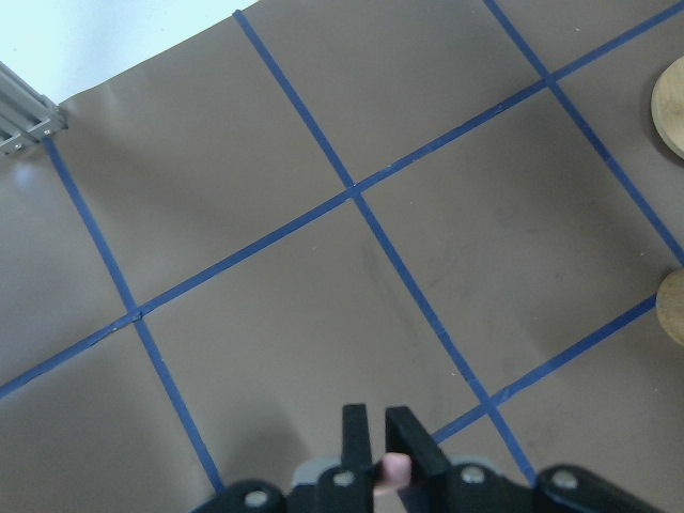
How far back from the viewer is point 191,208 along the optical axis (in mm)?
496

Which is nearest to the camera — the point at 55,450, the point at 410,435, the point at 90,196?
the point at 410,435

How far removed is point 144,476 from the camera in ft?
1.47

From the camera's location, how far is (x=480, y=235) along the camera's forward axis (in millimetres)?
486

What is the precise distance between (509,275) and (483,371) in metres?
0.10

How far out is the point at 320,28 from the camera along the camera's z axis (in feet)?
1.75

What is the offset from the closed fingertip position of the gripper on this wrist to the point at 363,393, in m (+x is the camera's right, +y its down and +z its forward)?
(0.006, 0.069, 0.298)

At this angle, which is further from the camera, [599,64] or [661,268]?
[599,64]

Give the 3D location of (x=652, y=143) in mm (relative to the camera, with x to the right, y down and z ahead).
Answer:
(312, -114, 502)

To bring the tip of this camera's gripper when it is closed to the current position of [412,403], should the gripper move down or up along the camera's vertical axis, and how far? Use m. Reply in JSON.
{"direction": "down", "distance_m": 0.077}

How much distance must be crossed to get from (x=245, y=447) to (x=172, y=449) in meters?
0.07

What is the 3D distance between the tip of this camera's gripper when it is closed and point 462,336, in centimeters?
32.3

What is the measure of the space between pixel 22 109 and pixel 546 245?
51.6 cm

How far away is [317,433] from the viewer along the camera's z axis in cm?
45.2

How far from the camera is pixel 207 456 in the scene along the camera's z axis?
0.45 meters

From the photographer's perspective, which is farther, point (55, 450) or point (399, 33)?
point (399, 33)

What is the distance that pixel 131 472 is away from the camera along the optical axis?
447 millimetres

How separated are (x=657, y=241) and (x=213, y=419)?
17.96 inches

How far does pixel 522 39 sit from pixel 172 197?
1.315ft

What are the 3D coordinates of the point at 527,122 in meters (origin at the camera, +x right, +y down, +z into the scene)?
(0.187, -0.137, 0.508)

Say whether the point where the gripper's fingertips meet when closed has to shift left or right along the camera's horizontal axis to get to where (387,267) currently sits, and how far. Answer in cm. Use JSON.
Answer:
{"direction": "right", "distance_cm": 3.0}

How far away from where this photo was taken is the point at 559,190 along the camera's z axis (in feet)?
1.62

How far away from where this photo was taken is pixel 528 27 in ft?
1.74

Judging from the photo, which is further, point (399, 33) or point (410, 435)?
point (399, 33)

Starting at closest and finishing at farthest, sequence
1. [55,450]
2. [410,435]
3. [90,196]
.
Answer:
[410,435] → [55,450] → [90,196]

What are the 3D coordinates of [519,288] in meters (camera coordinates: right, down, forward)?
(0.168, 0.030, 0.475)

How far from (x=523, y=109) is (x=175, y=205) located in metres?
0.37
